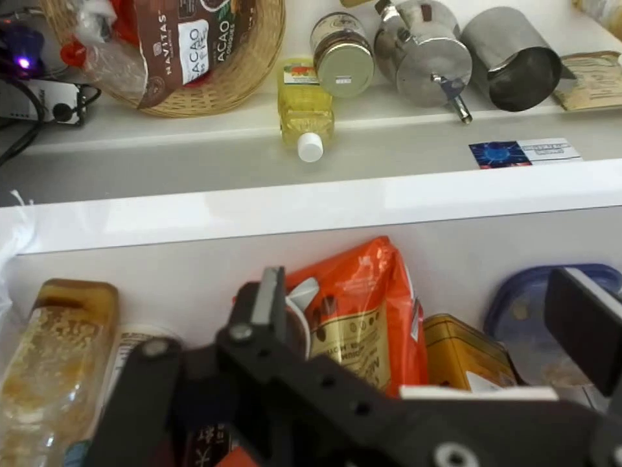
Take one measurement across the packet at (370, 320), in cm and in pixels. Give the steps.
Physical span ~ 5.3 cm
Opposite edges: (312, 342), (414, 305)
Apparent span = sqrt((414 - 312)**2 + (342 - 305)**2) = 109 px
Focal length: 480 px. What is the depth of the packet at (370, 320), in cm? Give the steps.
Depth = focal length * physical span / apparent span = 480 * 5.3 / 109 = 23.3 cm
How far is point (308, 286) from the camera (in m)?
0.247
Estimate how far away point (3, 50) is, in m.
0.584
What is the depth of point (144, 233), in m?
0.259
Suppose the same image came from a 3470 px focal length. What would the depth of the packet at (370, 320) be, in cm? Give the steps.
Depth = focal length * physical span / apparent span = 3470 * 5.3 / 109 = 168.7 cm
